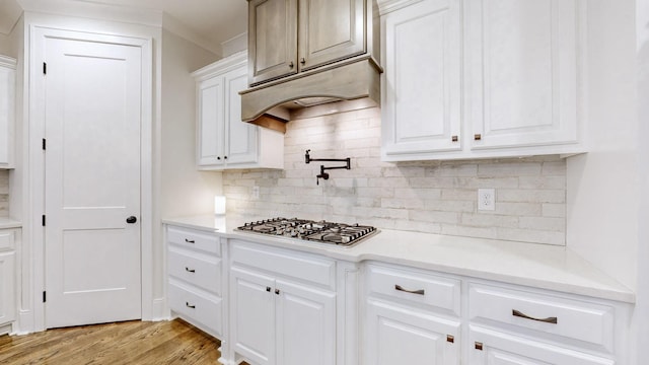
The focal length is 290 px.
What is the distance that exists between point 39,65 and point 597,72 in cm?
363

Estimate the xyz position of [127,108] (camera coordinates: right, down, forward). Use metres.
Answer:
(-1.72, -0.64, 2.53)

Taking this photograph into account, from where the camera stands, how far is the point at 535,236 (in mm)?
1569

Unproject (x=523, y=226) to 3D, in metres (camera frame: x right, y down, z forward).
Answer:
(1.10, 0.24, 1.60)

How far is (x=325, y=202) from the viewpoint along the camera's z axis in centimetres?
235

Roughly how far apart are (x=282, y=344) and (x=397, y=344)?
2.28 feet

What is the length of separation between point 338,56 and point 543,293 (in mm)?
1530

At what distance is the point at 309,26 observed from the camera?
1868 millimetres

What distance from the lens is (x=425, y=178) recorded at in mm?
1907

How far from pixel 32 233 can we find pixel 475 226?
10.8 feet

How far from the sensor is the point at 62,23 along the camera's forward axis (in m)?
2.40

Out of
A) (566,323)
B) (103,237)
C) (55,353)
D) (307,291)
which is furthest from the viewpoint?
(103,237)

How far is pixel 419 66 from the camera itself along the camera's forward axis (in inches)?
63.2

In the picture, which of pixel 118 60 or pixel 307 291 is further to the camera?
pixel 118 60

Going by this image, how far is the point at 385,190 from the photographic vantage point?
2.05 meters

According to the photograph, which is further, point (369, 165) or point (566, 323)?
point (369, 165)

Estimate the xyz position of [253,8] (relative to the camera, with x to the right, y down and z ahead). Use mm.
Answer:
(-525, -1278, 2137)

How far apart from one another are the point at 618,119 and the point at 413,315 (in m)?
1.07

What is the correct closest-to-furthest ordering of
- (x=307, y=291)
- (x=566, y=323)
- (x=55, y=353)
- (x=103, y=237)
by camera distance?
(x=566, y=323) < (x=307, y=291) < (x=55, y=353) < (x=103, y=237)

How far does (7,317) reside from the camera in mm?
2322

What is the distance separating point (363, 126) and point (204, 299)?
176cm

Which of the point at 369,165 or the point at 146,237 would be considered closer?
the point at 369,165

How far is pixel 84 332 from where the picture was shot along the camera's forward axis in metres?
2.36
